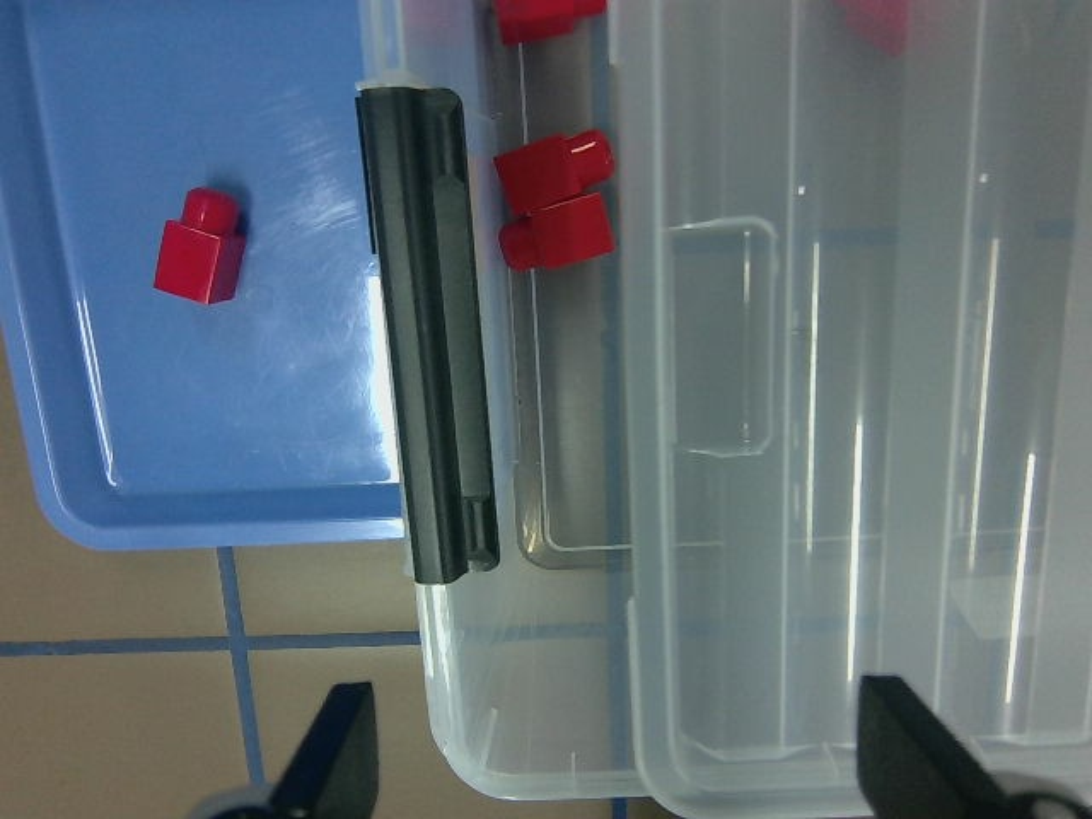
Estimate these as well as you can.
[request] I need the length of the red block @ 198,263. Report lengths in cm. Round it. Leave out the unit.
[reply] 6
[request] What distance separates the red block @ 198,263 from the camera? Report lengths in cm. Round it. Leave out the unit.
[reply] 40
